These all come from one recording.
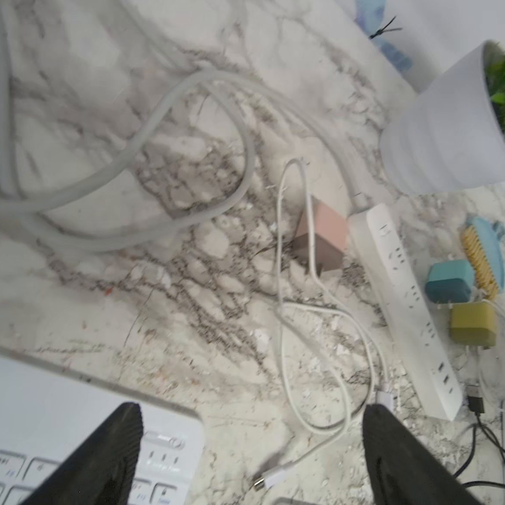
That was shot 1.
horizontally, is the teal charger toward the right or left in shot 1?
right
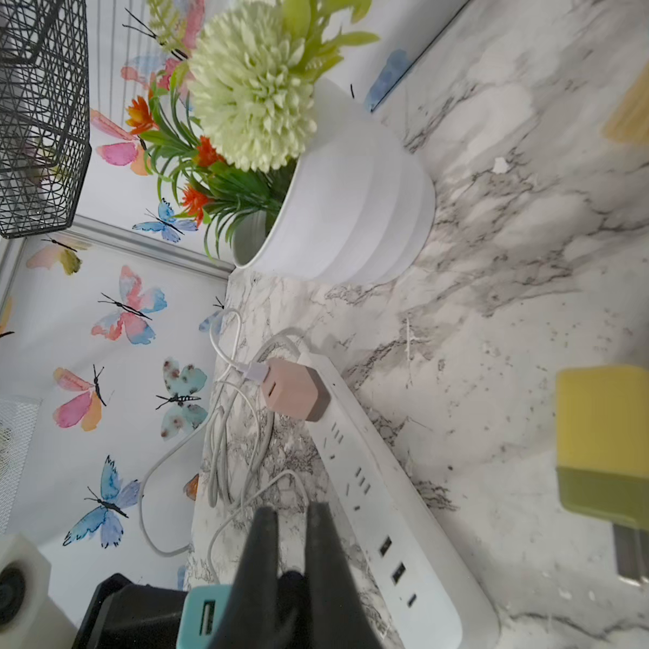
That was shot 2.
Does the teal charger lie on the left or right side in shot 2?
left
